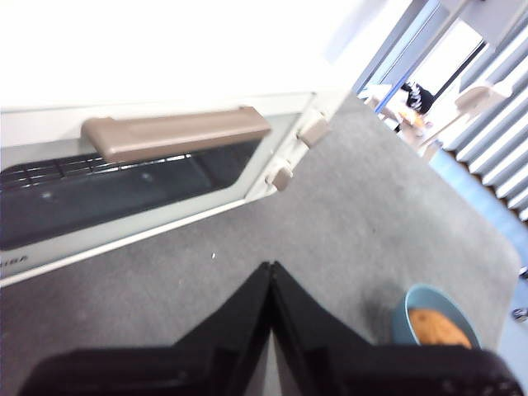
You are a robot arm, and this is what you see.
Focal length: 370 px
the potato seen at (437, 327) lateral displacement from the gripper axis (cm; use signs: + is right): 19.3
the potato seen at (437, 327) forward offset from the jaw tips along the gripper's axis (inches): 9.9
